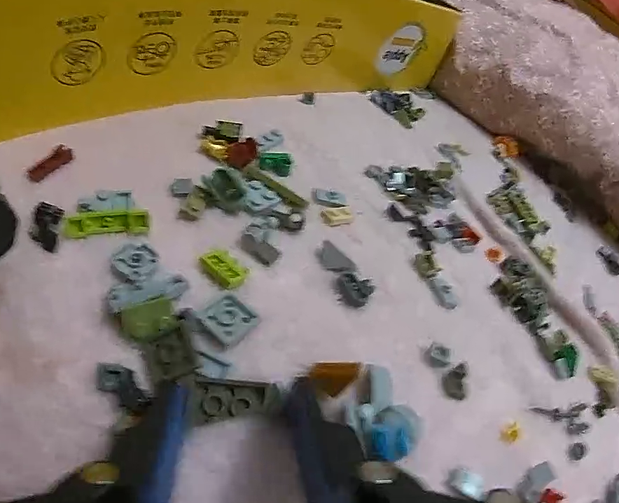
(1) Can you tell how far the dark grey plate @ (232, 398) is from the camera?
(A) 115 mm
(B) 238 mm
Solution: A
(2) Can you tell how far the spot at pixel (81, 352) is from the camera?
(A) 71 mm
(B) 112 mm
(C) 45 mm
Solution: B
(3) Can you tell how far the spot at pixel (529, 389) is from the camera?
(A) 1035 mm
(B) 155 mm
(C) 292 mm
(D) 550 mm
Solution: B
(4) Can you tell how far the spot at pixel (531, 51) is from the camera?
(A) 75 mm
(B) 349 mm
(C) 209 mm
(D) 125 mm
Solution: B
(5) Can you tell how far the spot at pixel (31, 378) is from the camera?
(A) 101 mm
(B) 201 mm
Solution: A
